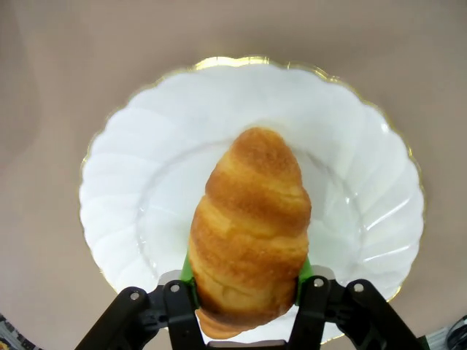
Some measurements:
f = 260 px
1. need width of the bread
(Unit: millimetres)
57
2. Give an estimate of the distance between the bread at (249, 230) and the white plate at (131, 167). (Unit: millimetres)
74
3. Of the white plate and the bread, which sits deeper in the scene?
white plate
